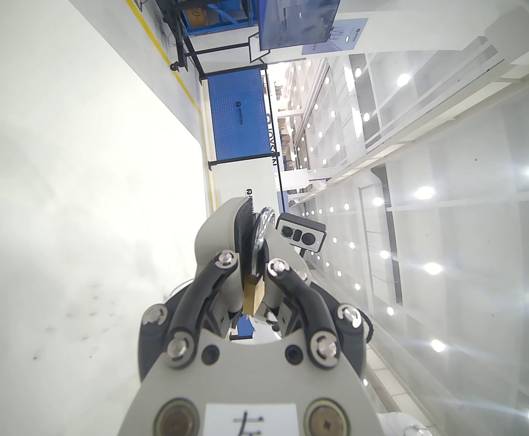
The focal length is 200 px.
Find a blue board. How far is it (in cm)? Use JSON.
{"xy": [236, 94], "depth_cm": 294.8}
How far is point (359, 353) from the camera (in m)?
0.068
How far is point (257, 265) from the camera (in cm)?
13.0
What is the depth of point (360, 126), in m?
6.642
